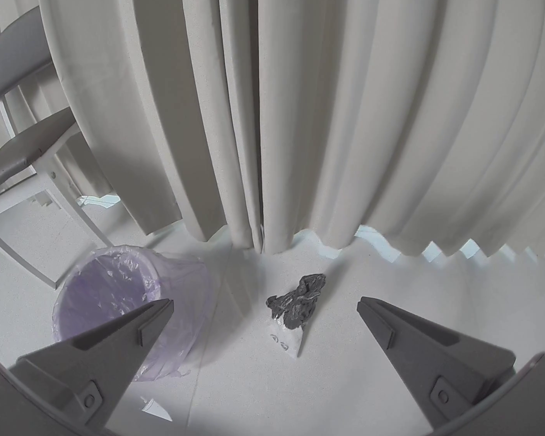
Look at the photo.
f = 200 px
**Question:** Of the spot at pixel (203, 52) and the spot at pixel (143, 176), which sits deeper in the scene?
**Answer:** The spot at pixel (143, 176)

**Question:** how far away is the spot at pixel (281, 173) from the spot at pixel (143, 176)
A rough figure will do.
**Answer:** 15 inches

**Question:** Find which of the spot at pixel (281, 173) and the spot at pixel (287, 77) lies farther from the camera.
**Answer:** The spot at pixel (281, 173)

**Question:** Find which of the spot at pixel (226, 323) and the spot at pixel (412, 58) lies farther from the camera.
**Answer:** The spot at pixel (226, 323)

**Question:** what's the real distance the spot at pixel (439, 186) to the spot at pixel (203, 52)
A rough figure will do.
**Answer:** 20 inches

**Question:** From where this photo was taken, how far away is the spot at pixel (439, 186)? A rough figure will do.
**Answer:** 14 inches

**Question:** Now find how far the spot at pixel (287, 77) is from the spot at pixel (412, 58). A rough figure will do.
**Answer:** 8 inches

